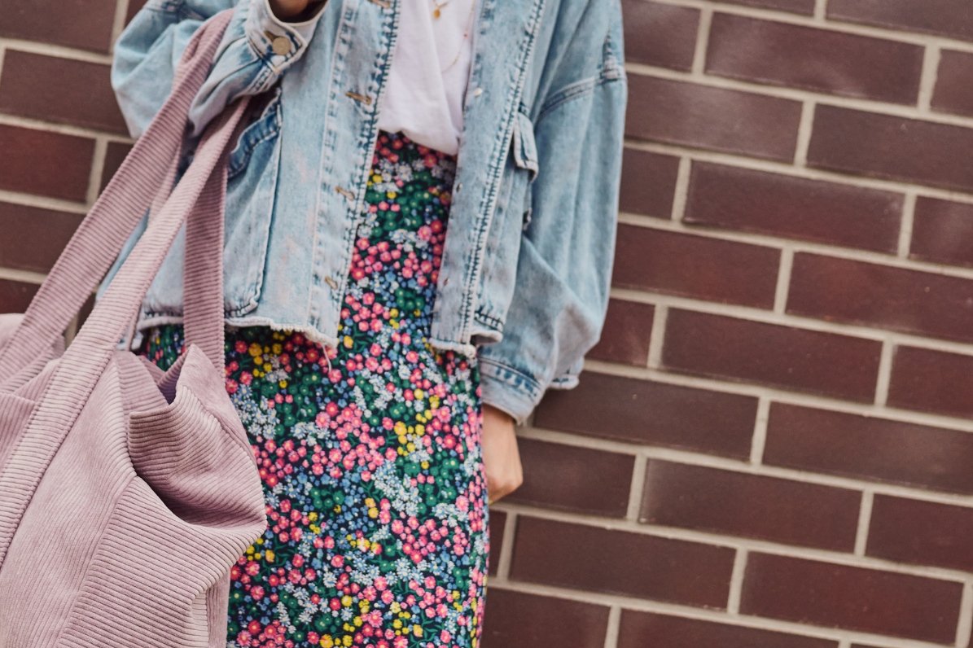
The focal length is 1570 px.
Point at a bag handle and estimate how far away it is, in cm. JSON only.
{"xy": [108, 221], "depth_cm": 144.8}
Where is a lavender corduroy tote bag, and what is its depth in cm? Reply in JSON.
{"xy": [91, 479], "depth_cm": 129.2}
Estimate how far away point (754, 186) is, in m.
1.699
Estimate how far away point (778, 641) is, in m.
1.719
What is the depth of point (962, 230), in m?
1.705
